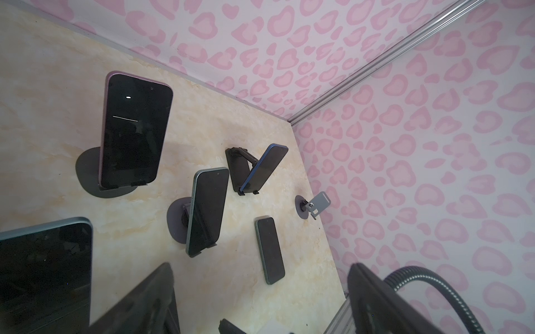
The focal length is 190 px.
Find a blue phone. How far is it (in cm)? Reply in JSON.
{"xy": [275, 152], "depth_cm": 42.7}
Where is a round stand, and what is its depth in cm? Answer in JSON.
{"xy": [177, 219], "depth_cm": 35.1}
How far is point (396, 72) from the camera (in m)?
0.67
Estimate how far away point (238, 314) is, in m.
0.37
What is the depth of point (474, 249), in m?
0.54
